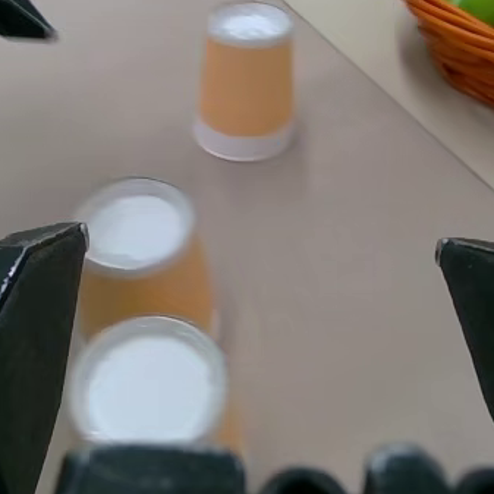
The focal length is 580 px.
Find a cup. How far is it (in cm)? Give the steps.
Pixel: (245, 123)
Edge pixels: (244, 3), (244, 160)
Size in pixels = 160 - 3 = 157 px
Actual size: about 9.8 cm
Distance = focal length * actual size / size in pixels = 580 * 9.8 / 157 = 36.2 cm
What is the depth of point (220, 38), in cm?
34.2
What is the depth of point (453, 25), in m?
0.386
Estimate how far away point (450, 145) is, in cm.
40.5
